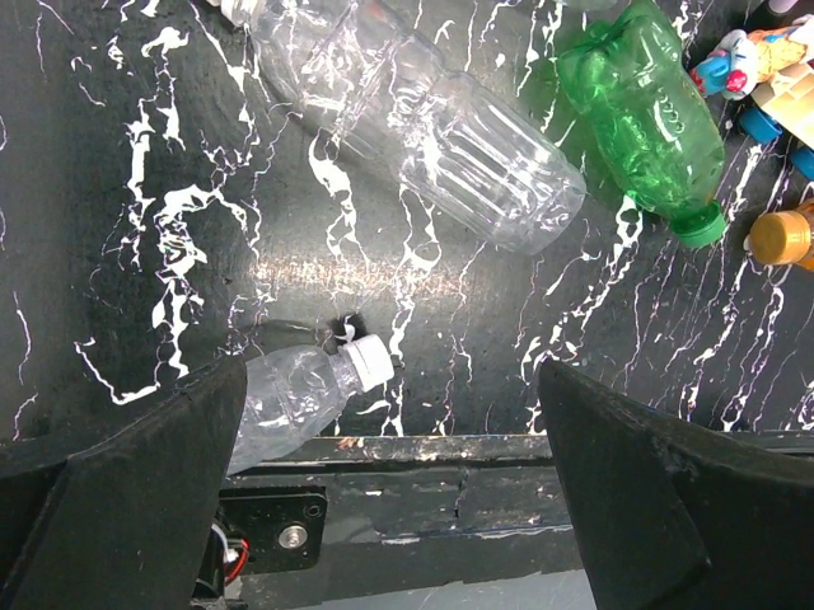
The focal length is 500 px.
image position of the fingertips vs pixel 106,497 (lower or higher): higher
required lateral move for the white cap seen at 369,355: left
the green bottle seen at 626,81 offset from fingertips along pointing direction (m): 0.180
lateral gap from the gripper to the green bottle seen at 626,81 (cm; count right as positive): 12.3
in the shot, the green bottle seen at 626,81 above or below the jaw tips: above
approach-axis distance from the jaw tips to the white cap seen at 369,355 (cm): 8.6
